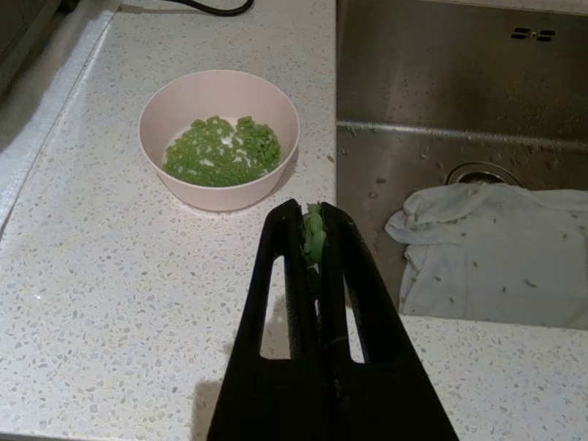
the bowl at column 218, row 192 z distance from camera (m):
0.318
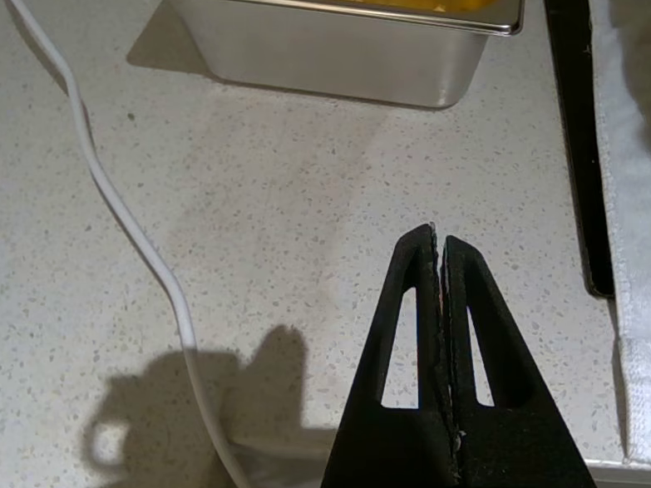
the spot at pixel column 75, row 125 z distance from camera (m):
0.403
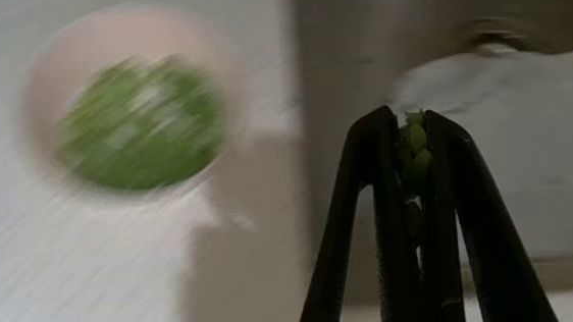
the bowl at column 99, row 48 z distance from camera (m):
0.399
